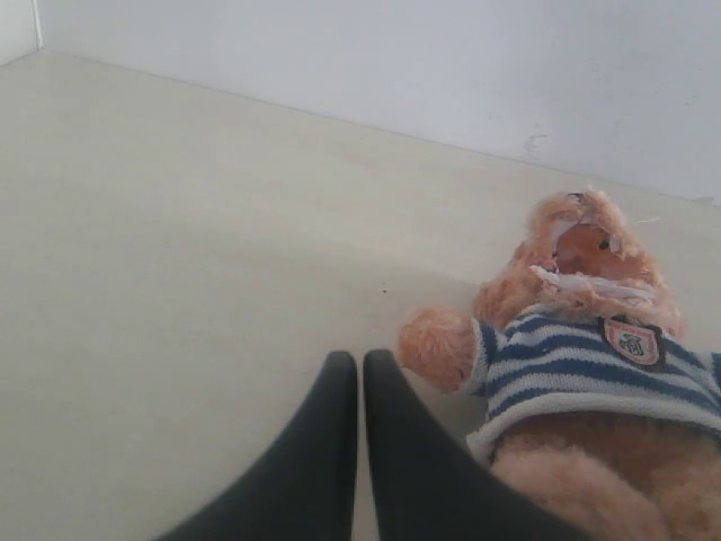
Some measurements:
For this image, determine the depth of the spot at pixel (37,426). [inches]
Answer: 11.1
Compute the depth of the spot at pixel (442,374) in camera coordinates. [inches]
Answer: 12.0
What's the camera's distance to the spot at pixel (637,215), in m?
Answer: 0.602
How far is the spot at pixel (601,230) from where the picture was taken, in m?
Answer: 0.357
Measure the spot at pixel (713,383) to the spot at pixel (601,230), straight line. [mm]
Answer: 109
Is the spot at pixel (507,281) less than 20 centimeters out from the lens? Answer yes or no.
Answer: No.
